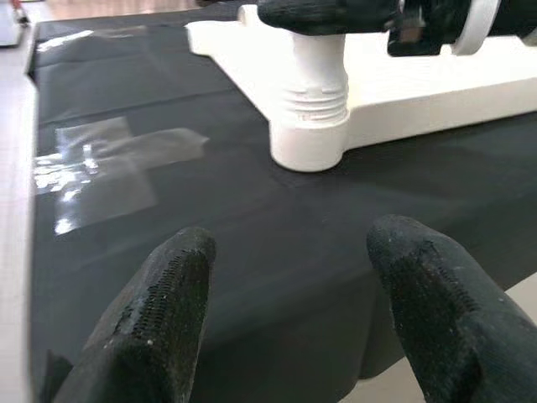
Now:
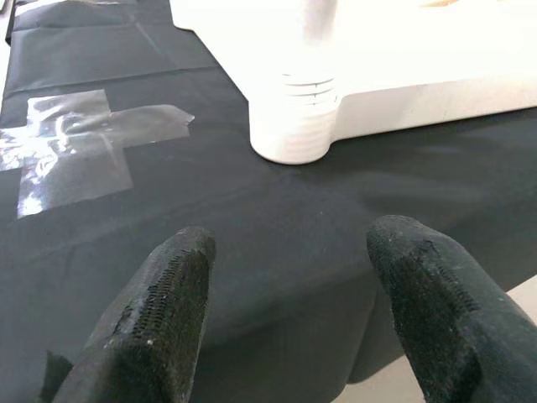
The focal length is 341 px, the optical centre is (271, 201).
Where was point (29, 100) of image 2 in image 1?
[57, 130]
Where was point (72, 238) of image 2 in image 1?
[105, 251]
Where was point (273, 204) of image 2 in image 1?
[287, 213]
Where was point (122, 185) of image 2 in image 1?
[146, 202]
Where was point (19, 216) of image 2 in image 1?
[57, 234]
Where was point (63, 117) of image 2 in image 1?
[89, 144]
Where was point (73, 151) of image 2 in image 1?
[100, 174]
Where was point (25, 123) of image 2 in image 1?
[55, 151]
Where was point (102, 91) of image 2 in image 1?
[123, 118]
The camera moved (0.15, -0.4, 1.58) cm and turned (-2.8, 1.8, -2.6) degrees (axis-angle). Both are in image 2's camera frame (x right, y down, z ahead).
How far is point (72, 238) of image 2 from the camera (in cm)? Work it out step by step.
Match in image 1: (105, 251)
Lens distortion: small
Corrected for the turn = (105, 251) rotated by (2.8, -1.8, 2.6) degrees = (91, 227)
Shift in x = 91 - 72 = 19 px
Pixels from centre = 91 - 271 = -180 px
Depth = (focal length * move right - pixels from centre * move ahead) / shift = (341 * 0.15 - (-180) * 1.58) / 19 = (51.15 - (-284.4)) / 19 = 335.55 / 19 = 17.7 cm
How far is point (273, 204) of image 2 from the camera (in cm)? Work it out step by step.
Match in image 1: (287, 213)
Lens distortion: small
Corrected for the turn = (287, 213) rotated by (2.8, -1.8, 2.6) degrees = (276, 197)
Shift in y = 197 - 204 = -7 px, too small to triangulate
Depth: about 20.0 cm
